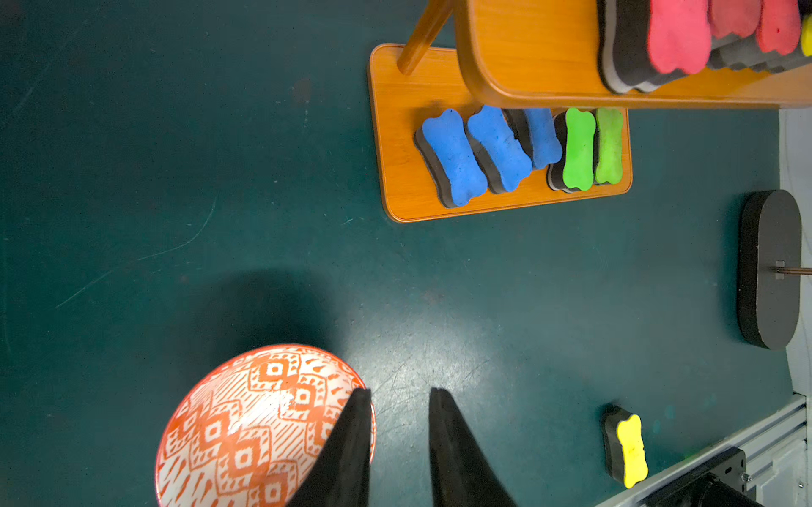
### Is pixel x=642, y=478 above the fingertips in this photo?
No.

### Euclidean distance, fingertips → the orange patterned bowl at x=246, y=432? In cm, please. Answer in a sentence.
Measured from the fingertips, the orange patterned bowl at x=246, y=432 is 16.0 cm away.

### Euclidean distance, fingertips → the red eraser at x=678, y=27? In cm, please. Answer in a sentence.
Measured from the fingertips, the red eraser at x=678, y=27 is 16.7 cm away.

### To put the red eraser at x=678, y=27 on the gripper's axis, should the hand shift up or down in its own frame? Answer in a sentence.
In the gripper's own frame, the vertical direction toward the red eraser at x=678, y=27 is up.

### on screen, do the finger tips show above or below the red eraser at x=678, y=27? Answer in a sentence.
The finger tips appear below the red eraser at x=678, y=27 in the photo.

